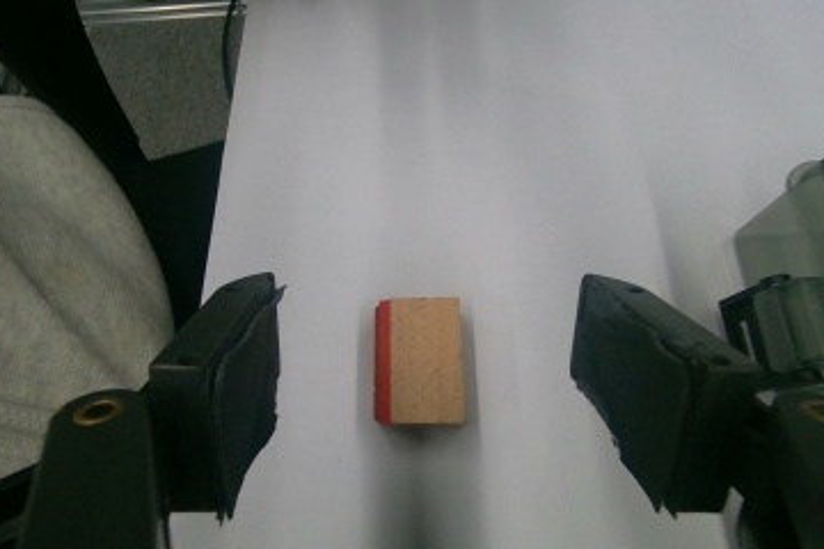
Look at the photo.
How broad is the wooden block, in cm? about 2.4 centimetres
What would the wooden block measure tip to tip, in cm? about 3.5 centimetres
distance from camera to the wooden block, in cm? about 13.7 centimetres
